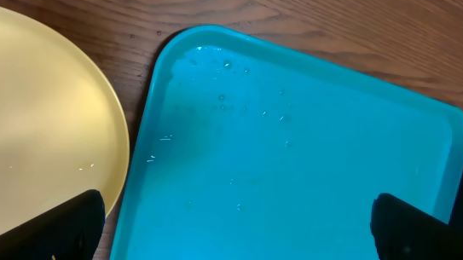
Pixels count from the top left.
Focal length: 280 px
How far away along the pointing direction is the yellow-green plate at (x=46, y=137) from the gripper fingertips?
10.1 centimeters
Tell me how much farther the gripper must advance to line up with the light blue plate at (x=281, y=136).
16.8 centimeters
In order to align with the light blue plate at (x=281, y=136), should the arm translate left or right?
right
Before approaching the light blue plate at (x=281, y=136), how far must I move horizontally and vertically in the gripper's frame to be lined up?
right: 4.4 centimeters, down: 7.8 centimeters
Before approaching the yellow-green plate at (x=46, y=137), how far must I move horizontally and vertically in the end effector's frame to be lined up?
left: 14.1 centimeters, down: 3.7 centimeters
